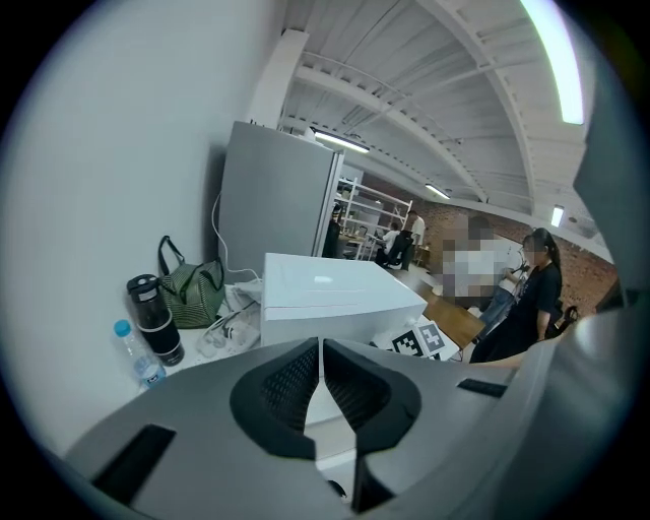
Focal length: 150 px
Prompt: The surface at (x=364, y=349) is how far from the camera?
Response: 8.0 cm

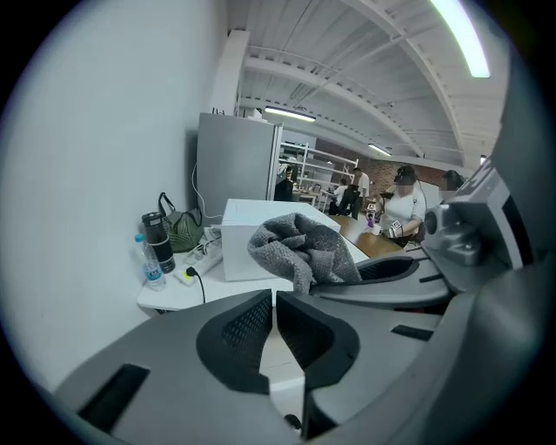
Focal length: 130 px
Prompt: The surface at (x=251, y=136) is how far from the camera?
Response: 77.2 cm

